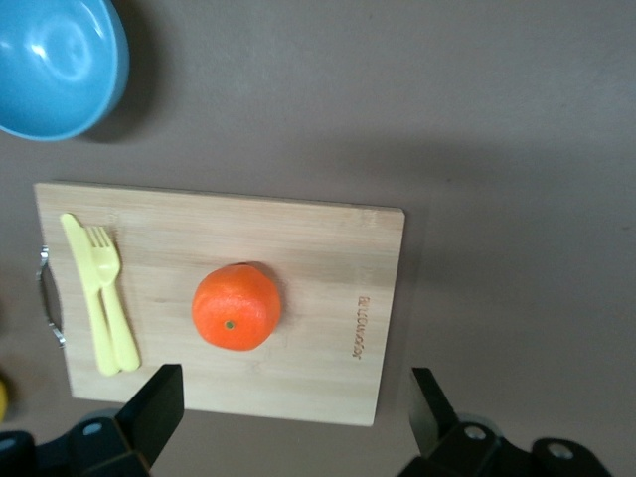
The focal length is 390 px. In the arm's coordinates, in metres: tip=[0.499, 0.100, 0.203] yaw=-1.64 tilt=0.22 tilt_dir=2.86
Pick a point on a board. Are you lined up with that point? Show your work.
Board: at (330, 255)
Going straight down, the gripper lands at: (319, 248)
Gap right in the picture ~ 0.010 m
Gap up in the picture ~ -0.007 m
Picture right, in the arm's axes = (cos(yaw), sin(yaw)) = (cos(-1.64), sin(-1.64)) = (-0.069, -0.998)
Picture up, in the arm's axes = (-sin(yaw), cos(yaw)) = (0.998, -0.069)
Move = gap right * picture right + gap up * picture up = 0.010 * (-0.069, -0.998) + (-0.007) * (0.998, -0.069) = (-0.008, -0.009) m
Goal = tip + move = (0.499, 0.100) + (-0.008, -0.009) = (0.491, 0.091) m
Distance to move = sqrt((-0.008)**2 + (-0.009)**2) = 0.012 m
Lined up (within 0.02 m)? 0.012 < 0.02, so yes
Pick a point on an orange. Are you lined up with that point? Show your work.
Orange: at (237, 300)
Going straight down, the gripper lands at: (319, 248)
Gap right in the picture ~ -0.064 m
Gap up in the picture ~ -0.028 m
Picture right, in the arm's axes = (cos(yaw), sin(yaw)) = (cos(-1.64), sin(-1.64)) = (-0.069, -0.998)
Picture up, in the arm's axes = (-sin(yaw), cos(yaw)) = (0.998, -0.069)
Move = gap right * picture right + gap up * picture up = -0.064 * (-0.069, -0.998) + (-0.028) * (0.998, -0.069) = (-0.024, 0.066) m
Goal = tip + move = (0.499, 0.100) + (-0.024, 0.066) = (0.475, 0.166) m
Distance to move = sqrt((-0.024)**2 + 0.066**2) = 0.070 m
Lined up (within 0.02 m)? 0.070 >= 0.02, so no
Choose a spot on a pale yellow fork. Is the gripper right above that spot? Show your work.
Pale yellow fork: at (104, 252)
Going straight down, the gripper lands at: (319, 248)
Gap right in the picture ~ -0.199 m
Gap up in the picture ~ -0.003 m
Picture right, in the arm's axes = (cos(yaw), sin(yaw)) = (cos(-1.64), sin(-1.64)) = (-0.069, -0.998)
Picture up, in the arm's axes = (-sin(yaw), cos(yaw)) = (0.998, -0.069)
Move = gap right * picture right + gap up * picture up = -0.199 * (-0.069, -0.998) + (-0.003) * (0.998, -0.069) = (0.011, 0.199) m
Goal = tip + move = (0.499, 0.100) + (0.011, 0.199) = (0.510, 0.299) m
Distance to move = sqrt(0.011**2 + 0.199**2) = 0.199 m
Lined up (within 0.02 m)? 0.199 >= 0.02, so no
